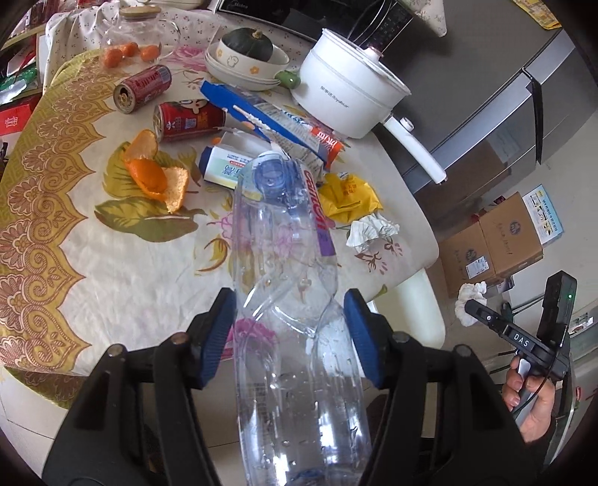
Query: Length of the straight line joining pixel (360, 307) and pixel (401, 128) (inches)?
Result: 18.8 inches
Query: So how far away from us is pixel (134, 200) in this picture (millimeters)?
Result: 197 millimeters
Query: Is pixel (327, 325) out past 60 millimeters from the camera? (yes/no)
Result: yes
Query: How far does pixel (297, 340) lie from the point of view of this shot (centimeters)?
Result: 9.5 centimeters
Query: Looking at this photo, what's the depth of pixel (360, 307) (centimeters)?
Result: 9.5 centimeters
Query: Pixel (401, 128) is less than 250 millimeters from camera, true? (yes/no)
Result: no
